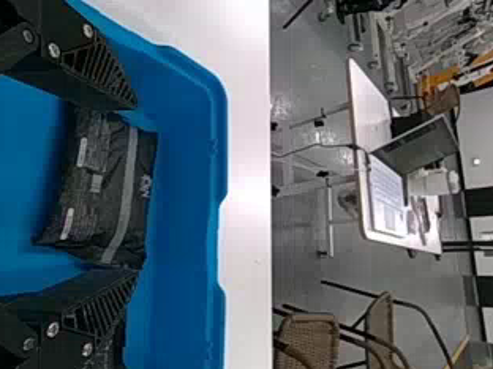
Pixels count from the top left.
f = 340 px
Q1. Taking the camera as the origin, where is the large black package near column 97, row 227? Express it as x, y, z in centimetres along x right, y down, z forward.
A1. [-12.8, 3.2, 27.5]

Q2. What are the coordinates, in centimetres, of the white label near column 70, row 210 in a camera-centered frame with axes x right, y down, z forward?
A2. [-14.1, 1.7, 25.9]

